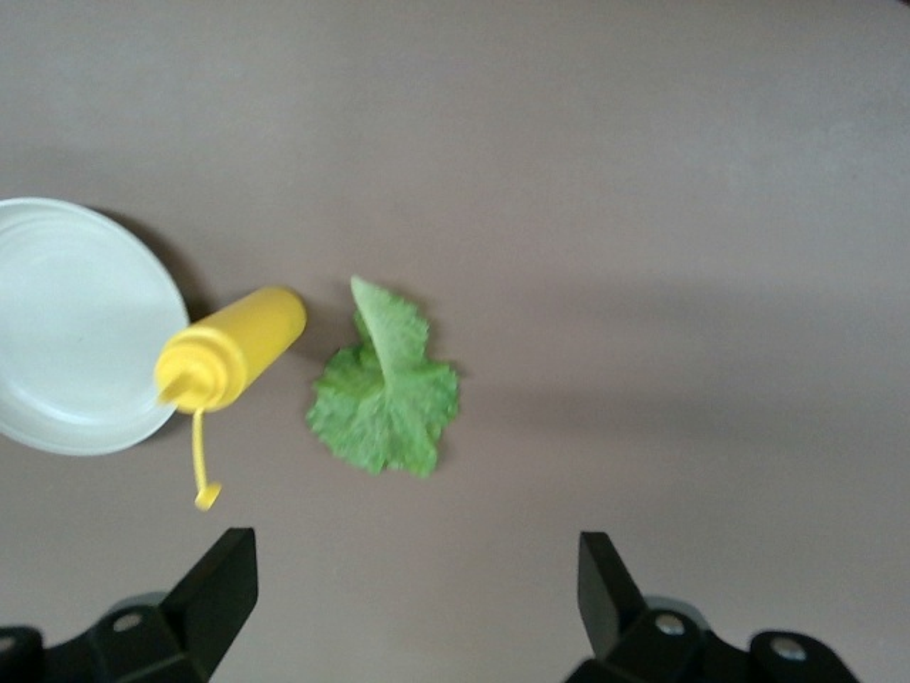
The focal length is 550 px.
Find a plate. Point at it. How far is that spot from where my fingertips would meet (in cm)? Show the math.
Where the fingertips would meet: at (422, 544), depth: about 16.4 cm
Plate: at (93, 306), depth: about 42.6 cm
Ahead = object depth - fingertip depth = 42.6 - 16.4 = 26.2 cm
Right of the fingertips: about -27.4 cm
Down from the fingertips: about -8.9 cm
Distance = sqrt(ahead^2 + right^2 + down^2) = sqrt(26.2^2 + (-27.4)^2 + (-8.9)^2) = 38.9 cm
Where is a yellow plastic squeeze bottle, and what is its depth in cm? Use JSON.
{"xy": [213, 359], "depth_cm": 28.6}
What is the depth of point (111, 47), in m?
0.38
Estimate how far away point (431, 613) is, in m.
0.51
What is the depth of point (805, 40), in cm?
37.6
